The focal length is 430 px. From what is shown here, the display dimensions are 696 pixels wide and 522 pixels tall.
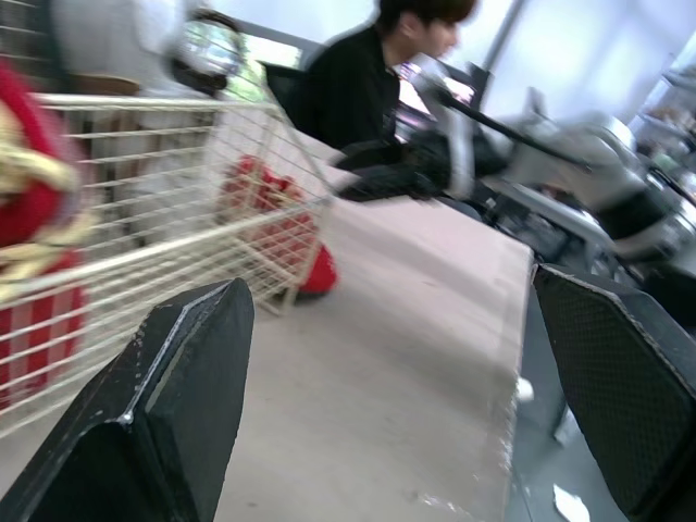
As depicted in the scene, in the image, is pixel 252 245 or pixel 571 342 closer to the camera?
pixel 571 342

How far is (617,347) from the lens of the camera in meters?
0.070

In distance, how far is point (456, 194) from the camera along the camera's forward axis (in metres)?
0.354

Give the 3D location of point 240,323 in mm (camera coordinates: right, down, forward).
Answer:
(-23, 13, 91)

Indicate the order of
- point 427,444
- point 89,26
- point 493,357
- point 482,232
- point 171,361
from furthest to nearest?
point 482,232
point 493,357
point 427,444
point 89,26
point 171,361

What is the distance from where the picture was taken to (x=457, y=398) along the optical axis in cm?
33.2

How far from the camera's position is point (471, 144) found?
34.9cm

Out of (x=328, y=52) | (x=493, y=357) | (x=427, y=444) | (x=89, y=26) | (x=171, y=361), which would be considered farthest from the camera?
(x=328, y=52)

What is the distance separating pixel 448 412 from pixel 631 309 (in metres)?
0.267

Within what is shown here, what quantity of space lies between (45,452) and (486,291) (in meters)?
0.496

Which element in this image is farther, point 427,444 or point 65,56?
point 427,444

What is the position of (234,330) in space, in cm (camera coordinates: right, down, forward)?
(-2.3, 1.4, 8.6)

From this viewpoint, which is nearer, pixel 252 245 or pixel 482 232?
pixel 252 245

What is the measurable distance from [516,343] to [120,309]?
0.355m

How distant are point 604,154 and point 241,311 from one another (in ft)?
1.113

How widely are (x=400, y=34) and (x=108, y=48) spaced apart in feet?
2.969

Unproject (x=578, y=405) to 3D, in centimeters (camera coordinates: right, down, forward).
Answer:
(4.3, 2.7, 8.1)

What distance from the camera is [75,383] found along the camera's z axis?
0.223 m

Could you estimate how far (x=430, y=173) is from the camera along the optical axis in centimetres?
34.7

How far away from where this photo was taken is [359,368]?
1.051 feet

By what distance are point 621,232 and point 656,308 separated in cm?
34.8

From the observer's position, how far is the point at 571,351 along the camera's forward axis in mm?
83

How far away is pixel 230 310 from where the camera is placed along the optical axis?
0.274 feet
